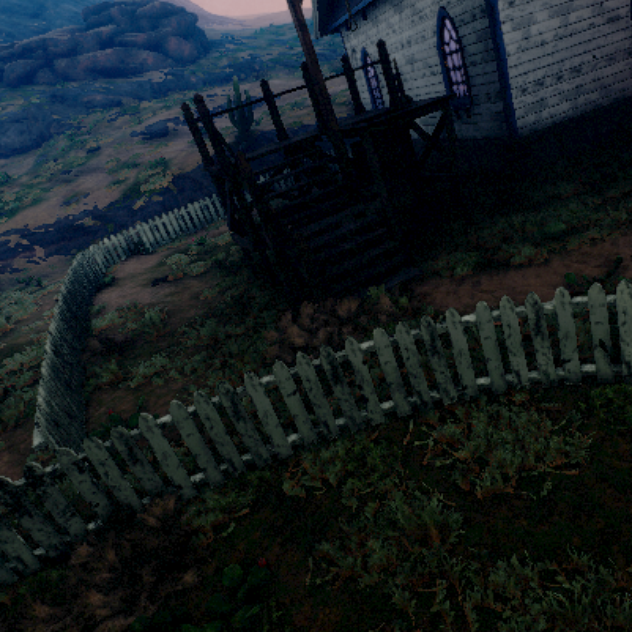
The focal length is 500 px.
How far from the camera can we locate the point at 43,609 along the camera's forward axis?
4.12 meters

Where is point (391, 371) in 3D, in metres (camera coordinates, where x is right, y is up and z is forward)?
(0.76, -0.54, 4.86)

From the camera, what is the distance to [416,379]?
4.88m

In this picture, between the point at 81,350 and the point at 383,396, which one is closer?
the point at 383,396

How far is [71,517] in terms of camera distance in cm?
495

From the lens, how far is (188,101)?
113ft

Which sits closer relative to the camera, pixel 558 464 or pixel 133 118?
pixel 558 464

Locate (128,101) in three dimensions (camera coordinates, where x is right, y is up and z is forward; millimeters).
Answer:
(-12478, 14577, 36361)

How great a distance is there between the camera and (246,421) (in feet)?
16.3

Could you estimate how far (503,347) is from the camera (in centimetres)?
532

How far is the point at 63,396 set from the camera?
7.15 metres

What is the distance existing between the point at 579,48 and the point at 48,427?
12092mm

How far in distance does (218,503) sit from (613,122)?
12181 millimetres

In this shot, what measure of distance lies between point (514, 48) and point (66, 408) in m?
10.5

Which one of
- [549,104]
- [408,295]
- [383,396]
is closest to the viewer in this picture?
[383,396]

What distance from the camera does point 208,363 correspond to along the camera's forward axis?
787 cm

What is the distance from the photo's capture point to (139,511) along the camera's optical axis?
200 inches

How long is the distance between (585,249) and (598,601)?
18.1 ft

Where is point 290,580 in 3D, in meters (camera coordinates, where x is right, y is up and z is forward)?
(-0.17, -2.04, 3.93)

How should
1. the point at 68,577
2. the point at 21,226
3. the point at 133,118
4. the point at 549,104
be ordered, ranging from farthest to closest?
the point at 133,118 > the point at 21,226 > the point at 549,104 > the point at 68,577

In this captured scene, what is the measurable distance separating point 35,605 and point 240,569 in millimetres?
1589

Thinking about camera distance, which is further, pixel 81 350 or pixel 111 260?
pixel 111 260

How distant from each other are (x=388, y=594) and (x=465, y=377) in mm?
2152
